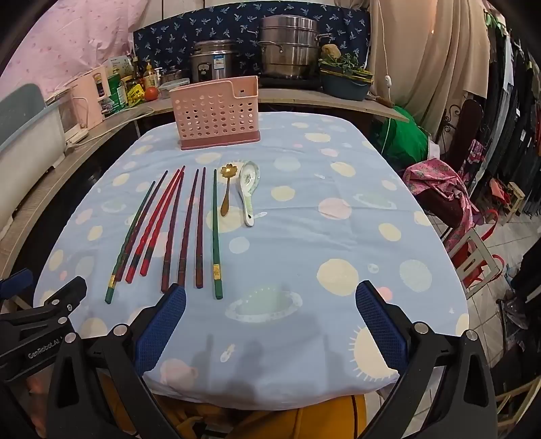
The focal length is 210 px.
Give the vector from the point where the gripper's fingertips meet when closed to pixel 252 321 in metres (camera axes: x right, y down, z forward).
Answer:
(-0.020, 0.055, 0.058)

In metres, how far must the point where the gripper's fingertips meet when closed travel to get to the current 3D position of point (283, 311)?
0.080

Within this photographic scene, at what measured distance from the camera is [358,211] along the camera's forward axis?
0.939 feet

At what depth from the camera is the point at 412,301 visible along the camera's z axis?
190 millimetres

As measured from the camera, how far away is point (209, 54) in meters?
0.693

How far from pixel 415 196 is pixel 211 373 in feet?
3.627

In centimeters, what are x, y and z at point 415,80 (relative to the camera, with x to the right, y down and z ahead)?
(88.4, -90.7, 81.6)

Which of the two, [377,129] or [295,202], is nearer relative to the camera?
[295,202]

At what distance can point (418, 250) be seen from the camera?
237 millimetres

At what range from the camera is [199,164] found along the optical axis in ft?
1.243

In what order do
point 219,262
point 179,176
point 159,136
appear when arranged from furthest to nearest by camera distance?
point 159,136 > point 179,176 > point 219,262

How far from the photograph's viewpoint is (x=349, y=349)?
0.539 feet

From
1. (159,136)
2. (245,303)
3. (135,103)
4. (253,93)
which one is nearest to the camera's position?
(245,303)

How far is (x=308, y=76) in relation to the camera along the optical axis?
77.0cm

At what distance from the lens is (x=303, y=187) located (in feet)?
1.057

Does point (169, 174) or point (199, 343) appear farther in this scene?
point (169, 174)

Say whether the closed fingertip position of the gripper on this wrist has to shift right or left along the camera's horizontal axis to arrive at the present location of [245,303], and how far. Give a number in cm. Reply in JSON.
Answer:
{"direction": "left", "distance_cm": 2.8}

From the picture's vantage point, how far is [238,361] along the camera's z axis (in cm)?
16.0

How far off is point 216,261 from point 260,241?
58 mm

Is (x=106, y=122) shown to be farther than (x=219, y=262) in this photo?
Yes

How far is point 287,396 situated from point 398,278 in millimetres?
178

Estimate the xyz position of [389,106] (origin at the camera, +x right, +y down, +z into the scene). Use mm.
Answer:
(547, -562, 744)

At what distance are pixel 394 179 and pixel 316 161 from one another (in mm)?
159

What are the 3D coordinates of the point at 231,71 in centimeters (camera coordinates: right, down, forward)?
(-19.8, -76.8, 81.2)

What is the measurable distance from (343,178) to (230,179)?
19.4 cm

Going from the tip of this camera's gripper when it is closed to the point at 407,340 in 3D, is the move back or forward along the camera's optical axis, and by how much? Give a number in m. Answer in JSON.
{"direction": "back", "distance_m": 0.069}

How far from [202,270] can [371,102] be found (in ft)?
3.198
